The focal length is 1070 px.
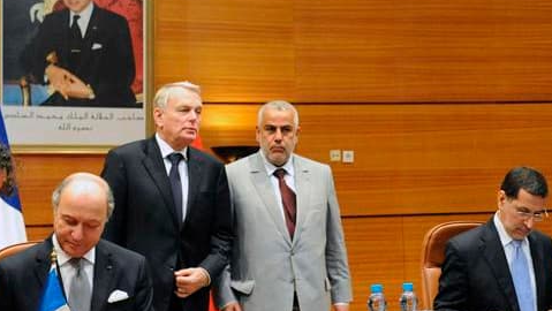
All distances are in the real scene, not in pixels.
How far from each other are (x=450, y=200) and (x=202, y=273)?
262 cm

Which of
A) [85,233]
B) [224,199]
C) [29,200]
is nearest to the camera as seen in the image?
[85,233]

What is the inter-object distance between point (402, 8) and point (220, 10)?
1.07 meters

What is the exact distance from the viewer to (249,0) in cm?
583

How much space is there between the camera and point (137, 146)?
3947 mm

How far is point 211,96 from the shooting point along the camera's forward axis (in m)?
5.70

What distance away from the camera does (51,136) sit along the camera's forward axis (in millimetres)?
5384

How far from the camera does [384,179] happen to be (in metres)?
5.96

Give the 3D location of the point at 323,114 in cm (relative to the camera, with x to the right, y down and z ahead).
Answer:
(26, -23, 590)

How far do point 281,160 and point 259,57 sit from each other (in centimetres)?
186

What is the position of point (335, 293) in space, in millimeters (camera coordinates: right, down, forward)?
(234, 537, 4173)

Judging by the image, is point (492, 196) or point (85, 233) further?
point (492, 196)

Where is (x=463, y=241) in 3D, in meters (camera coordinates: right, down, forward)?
(0.65, 0.30, 3.69)

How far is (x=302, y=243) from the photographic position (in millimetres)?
4019

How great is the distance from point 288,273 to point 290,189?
34cm

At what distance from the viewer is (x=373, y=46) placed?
6003mm

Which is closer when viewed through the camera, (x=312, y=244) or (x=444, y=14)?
(x=312, y=244)

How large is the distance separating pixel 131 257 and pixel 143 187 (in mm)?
662

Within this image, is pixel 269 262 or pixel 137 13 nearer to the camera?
pixel 269 262

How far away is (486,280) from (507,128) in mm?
2622

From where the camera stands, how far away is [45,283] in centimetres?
305

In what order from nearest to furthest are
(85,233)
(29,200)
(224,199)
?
1. (85,233)
2. (224,199)
3. (29,200)

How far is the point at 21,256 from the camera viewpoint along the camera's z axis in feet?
10.1
